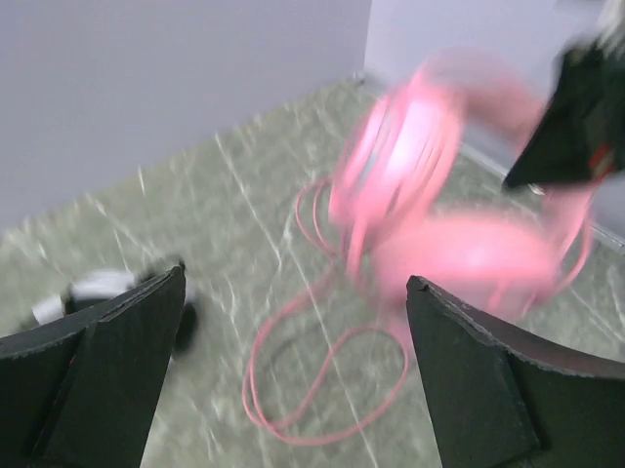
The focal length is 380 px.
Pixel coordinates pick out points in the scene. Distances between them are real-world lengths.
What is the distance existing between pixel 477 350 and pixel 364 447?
37.3 cm

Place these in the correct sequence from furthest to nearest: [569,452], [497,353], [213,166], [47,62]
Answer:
[213,166], [47,62], [497,353], [569,452]

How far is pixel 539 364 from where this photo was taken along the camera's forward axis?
0.211 ft

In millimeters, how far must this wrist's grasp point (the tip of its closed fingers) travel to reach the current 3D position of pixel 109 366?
72

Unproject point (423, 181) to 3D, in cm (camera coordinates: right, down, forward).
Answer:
(6.5, -3.2, 22.2)

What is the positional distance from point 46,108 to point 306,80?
46.9cm

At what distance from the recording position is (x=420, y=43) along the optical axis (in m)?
0.737

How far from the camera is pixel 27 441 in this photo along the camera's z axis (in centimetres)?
7.0

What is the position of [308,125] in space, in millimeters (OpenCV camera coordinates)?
(-6, -216, 741)

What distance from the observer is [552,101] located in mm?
288

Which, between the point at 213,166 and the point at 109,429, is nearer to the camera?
the point at 109,429

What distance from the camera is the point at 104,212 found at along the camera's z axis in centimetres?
59.0

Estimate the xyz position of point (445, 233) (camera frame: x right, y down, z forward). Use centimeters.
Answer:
(7.4, -0.2, 21.1)

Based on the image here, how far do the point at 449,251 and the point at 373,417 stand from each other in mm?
289

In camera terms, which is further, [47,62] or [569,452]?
[47,62]

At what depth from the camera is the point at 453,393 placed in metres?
0.095

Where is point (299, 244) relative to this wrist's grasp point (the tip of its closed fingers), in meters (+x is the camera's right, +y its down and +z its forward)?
(-0.012, -0.006, 0.416)

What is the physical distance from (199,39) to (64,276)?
1.315ft

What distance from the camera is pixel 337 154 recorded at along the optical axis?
2.267 feet

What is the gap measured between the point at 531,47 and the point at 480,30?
9.1cm

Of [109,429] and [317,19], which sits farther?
[317,19]

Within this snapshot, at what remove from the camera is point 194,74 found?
0.615 m

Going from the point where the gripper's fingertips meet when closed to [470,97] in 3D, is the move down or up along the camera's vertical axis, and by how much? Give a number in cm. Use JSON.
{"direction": "up", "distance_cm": 12.2}

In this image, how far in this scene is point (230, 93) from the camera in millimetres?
683

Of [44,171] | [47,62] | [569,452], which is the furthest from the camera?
[44,171]

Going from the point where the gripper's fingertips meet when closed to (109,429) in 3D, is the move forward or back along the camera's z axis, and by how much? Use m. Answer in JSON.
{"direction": "back", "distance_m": 0.054}

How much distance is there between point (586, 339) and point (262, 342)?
41.4 cm
